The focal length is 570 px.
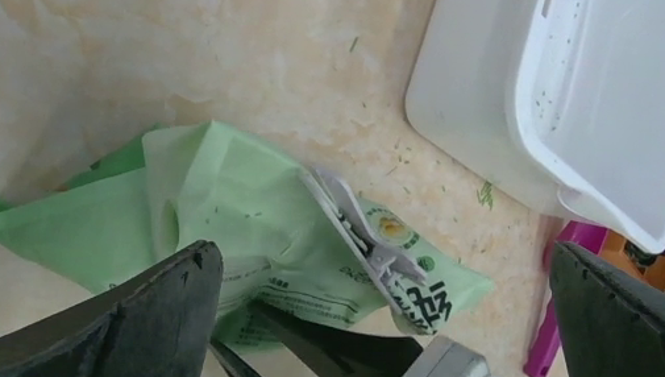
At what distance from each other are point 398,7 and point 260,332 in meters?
0.295

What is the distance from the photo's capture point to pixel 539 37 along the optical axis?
37.3cm

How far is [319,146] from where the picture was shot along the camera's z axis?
17.81 inches

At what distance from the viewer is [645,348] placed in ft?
0.297

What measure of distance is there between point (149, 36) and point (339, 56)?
0.150 metres

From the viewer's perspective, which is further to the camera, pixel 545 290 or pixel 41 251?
pixel 545 290

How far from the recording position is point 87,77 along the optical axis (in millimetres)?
345

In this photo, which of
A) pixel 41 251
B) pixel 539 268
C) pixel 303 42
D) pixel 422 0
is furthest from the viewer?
pixel 539 268

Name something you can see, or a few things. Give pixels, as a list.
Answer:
- white clip [360, 230]
- bag [225, 197]

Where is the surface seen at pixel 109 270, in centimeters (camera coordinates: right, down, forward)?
(-12.1, 4.5, 32.3)

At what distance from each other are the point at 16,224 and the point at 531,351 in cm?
55.9

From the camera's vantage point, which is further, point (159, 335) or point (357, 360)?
point (357, 360)

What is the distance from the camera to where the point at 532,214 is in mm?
645

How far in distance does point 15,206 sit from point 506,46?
1.083 ft

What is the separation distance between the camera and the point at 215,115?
0.397 metres

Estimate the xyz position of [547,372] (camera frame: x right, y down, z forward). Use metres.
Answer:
(0.252, 0.216, 0.647)

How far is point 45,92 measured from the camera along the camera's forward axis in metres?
0.333

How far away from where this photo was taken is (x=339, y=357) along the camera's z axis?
30.4cm
